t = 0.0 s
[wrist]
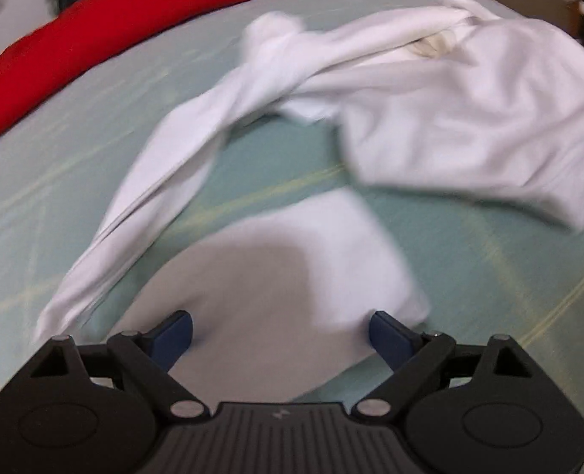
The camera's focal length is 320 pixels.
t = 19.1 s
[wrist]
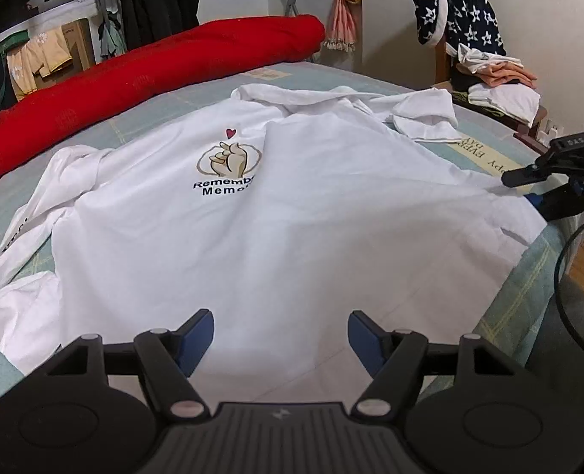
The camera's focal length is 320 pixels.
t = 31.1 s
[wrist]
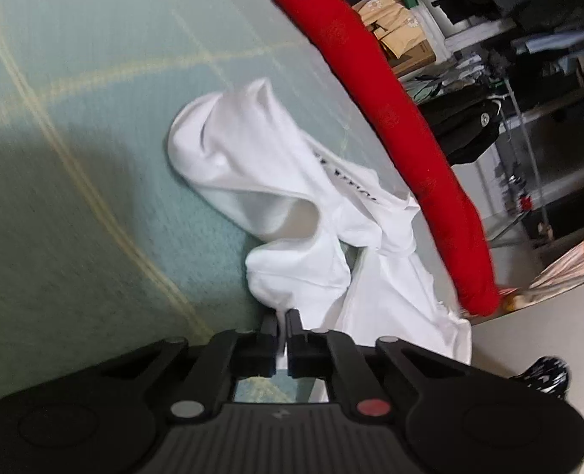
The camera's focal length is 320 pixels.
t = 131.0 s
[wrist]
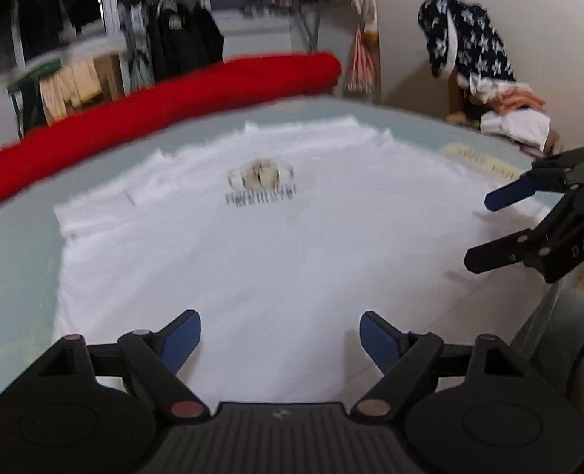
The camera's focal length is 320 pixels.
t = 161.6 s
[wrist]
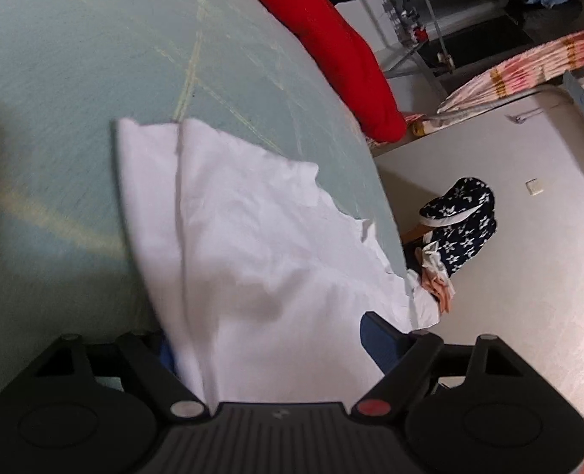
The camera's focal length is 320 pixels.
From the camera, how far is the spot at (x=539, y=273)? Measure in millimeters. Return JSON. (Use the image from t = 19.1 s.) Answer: {"estimate_mm": 223}
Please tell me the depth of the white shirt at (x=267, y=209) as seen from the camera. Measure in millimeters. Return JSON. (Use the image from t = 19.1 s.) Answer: {"estimate_mm": 273}
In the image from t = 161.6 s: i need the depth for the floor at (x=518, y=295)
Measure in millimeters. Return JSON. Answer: {"estimate_mm": 1248}
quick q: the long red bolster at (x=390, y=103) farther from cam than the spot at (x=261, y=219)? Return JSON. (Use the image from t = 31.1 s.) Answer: {"estimate": true}
